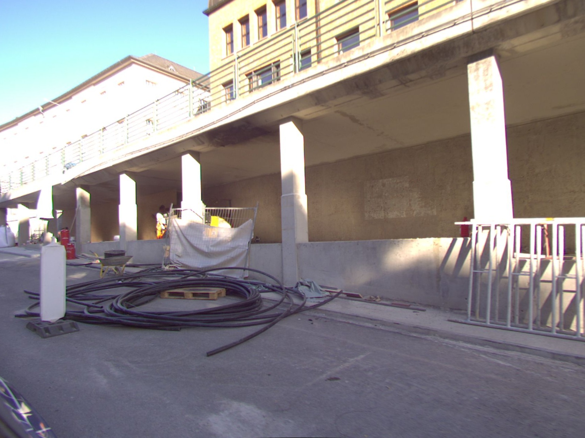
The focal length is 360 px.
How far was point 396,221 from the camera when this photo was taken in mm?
11532

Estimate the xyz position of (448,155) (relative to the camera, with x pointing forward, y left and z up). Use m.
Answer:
(10.45, -4.54, 1.79)

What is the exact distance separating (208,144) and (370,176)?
17.7 ft

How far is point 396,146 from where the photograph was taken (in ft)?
37.5

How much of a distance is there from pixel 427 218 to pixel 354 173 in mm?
2995

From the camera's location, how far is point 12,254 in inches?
732

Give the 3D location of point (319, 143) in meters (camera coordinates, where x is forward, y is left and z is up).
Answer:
(10.95, -0.81, 2.20)

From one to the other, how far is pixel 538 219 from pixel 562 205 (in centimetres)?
494

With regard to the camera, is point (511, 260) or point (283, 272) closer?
point (511, 260)

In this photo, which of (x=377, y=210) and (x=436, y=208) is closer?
(x=436, y=208)

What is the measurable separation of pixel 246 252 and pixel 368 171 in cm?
544

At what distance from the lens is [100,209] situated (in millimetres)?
24104

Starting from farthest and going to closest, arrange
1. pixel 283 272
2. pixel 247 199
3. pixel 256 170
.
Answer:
pixel 247 199 → pixel 256 170 → pixel 283 272

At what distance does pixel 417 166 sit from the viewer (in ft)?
36.5

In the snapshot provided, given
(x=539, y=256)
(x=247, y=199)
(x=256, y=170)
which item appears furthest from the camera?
(x=247, y=199)

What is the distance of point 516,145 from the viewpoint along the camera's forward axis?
931 centimetres

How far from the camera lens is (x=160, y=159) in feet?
38.7

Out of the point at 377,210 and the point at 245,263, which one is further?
the point at 377,210

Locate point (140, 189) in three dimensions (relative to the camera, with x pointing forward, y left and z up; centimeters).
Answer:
(1847, 756, 142)

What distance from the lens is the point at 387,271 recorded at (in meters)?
6.53

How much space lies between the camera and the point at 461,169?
10203 mm

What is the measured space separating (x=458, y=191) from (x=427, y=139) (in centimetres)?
175

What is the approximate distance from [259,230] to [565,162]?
1085cm
